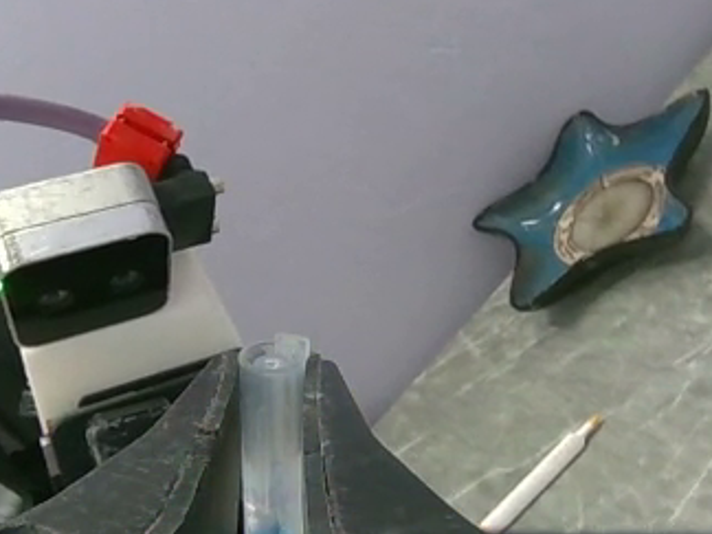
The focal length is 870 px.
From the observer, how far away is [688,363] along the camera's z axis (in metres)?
0.566

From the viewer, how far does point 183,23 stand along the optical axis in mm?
655

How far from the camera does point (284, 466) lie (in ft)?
0.447

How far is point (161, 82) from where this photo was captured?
0.661m

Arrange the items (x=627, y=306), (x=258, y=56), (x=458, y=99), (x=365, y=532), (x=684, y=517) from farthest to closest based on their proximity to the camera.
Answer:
(x=458, y=99) > (x=258, y=56) > (x=627, y=306) > (x=684, y=517) > (x=365, y=532)

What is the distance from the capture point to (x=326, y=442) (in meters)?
0.104

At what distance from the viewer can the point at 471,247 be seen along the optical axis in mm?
790

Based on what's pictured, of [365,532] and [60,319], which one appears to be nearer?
[365,532]

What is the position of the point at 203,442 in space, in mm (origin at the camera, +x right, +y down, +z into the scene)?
(-19, 21, 104)

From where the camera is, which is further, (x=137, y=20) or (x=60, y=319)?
(x=137, y=20)

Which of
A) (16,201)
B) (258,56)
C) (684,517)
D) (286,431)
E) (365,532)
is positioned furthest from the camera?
(258,56)

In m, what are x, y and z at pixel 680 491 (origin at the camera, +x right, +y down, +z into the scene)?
(0.187, 0.130, 0.510)

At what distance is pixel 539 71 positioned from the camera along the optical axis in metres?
0.768

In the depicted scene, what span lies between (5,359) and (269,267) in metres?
0.456

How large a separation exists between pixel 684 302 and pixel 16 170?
493mm

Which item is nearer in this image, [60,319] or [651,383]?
[60,319]

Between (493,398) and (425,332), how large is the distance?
0.133 m

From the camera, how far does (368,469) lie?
96 mm

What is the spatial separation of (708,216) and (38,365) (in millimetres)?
542

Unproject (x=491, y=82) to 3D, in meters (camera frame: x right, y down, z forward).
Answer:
(0.115, -0.159, 0.756)

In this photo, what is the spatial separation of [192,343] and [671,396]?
0.409m

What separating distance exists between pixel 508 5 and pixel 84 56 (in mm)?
355

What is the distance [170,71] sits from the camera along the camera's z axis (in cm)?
66.1
